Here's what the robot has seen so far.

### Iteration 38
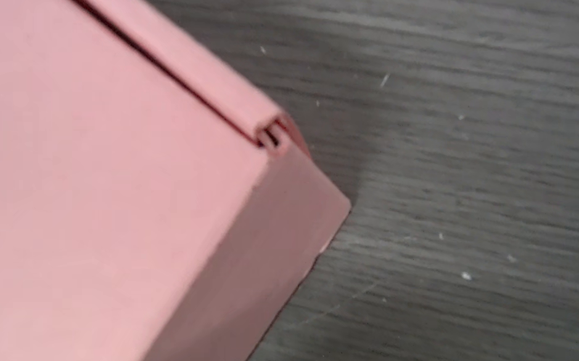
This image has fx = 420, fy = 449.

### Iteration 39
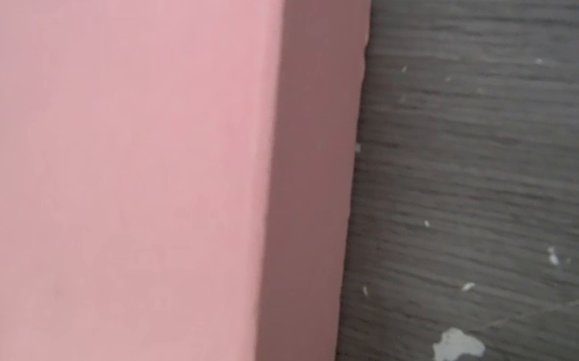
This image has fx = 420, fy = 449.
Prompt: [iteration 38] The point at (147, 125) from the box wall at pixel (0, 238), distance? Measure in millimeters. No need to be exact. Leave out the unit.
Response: 33

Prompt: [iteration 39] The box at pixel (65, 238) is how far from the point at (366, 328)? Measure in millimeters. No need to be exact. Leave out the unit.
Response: 66

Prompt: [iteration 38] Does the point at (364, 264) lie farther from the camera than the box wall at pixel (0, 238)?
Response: yes

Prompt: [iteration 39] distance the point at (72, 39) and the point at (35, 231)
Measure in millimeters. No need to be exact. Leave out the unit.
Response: 37

